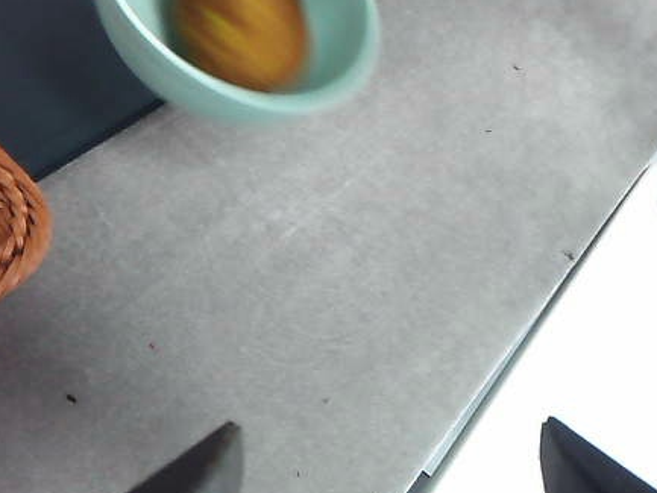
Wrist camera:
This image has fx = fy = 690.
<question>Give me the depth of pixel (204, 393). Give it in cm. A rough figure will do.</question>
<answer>35 cm</answer>
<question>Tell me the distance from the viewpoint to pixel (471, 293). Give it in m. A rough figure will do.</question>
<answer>0.43 m</answer>
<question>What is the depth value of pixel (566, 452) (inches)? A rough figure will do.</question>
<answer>4 in</answer>
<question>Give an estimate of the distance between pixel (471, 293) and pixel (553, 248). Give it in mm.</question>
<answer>81 mm</answer>
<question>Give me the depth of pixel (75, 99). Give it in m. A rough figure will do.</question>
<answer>0.40 m</answer>
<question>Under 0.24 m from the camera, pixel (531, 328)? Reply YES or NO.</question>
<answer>NO</answer>
